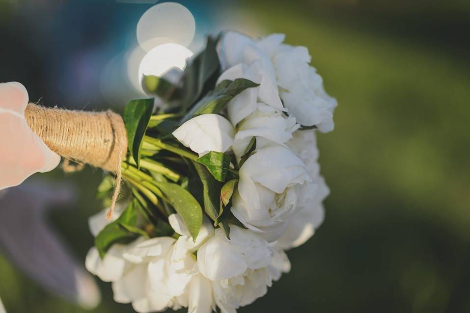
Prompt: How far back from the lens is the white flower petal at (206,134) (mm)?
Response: Roughly 579 millimetres.

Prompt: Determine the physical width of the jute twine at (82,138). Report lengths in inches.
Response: Around 2 inches across.

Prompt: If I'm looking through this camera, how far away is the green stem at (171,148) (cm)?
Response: Depth: 62 centimetres.

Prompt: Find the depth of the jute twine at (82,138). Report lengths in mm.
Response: 627 millimetres from the camera.

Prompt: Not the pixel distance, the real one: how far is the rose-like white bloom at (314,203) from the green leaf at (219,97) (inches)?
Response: Roughly 6 inches in a straight line.

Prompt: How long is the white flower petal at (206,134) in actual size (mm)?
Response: It measures roughly 55 millimetres.

